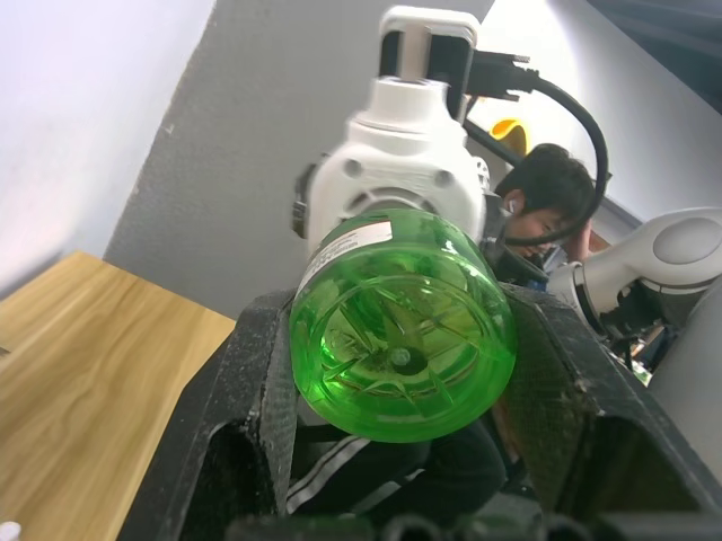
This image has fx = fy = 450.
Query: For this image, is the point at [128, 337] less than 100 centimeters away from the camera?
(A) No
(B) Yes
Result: B
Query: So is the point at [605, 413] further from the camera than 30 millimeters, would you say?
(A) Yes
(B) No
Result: A
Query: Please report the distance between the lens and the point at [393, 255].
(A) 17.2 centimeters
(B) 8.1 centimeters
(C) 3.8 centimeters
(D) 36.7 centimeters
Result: B
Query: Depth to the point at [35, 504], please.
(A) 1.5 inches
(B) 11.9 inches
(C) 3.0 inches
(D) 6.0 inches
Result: B
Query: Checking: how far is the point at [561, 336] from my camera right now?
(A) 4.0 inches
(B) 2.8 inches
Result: B
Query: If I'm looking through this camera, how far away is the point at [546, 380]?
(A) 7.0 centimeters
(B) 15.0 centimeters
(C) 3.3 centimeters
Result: A
